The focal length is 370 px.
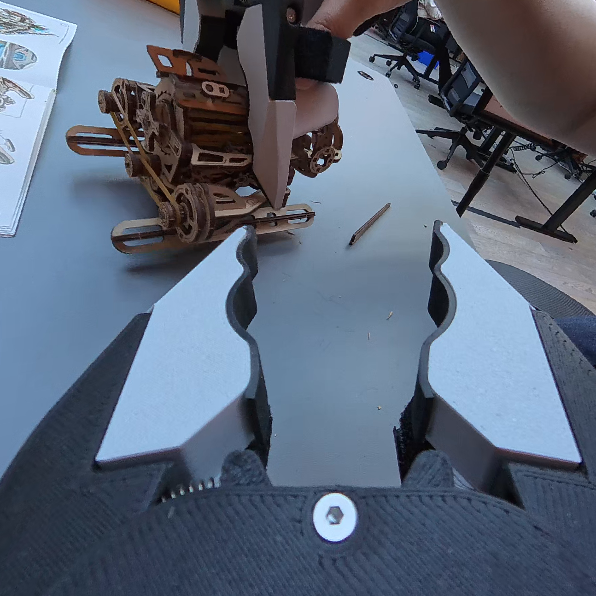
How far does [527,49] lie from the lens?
8.36 inches

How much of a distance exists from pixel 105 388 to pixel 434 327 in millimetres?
226

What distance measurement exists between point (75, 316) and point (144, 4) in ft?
1.659

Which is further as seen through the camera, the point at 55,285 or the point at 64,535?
the point at 55,285

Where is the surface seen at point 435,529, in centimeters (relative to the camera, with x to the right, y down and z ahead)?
(1.9, 3.0, 5.0)

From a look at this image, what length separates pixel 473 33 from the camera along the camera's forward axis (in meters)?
0.215

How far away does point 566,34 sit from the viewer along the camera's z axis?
204 mm

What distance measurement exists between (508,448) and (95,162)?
0.278 m

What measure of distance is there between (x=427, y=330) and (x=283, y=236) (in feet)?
0.403

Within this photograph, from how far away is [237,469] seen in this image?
0.209ft

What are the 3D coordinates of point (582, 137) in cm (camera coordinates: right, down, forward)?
(24.2, -13.7, 26.9)

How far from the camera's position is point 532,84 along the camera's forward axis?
0.767 ft

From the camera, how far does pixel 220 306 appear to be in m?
0.097

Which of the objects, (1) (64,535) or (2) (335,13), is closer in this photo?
(1) (64,535)

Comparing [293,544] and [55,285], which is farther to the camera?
[55,285]

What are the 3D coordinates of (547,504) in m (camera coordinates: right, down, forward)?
(0.037, 0.030, 0.054)

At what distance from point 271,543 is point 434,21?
16.076 ft

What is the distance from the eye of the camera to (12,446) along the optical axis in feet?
0.488

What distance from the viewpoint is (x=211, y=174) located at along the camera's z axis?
20.7 cm

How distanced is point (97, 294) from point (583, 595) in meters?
0.201

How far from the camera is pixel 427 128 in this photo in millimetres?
3044
